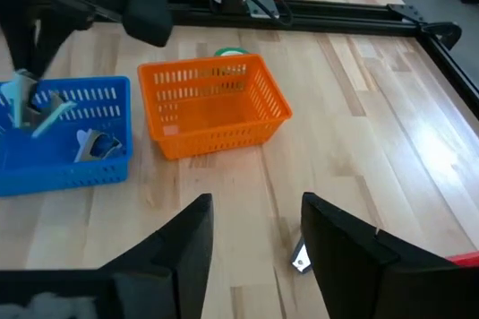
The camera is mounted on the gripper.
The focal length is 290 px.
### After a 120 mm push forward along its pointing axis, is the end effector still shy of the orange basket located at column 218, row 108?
yes

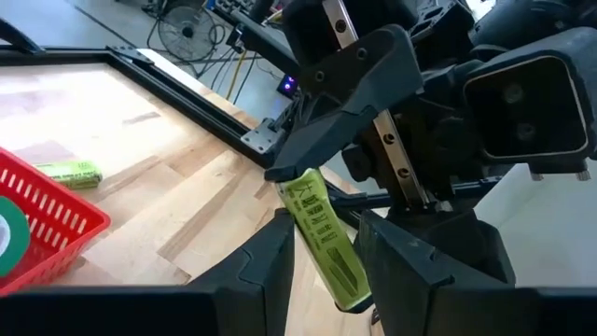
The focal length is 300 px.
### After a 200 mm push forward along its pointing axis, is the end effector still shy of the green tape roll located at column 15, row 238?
no

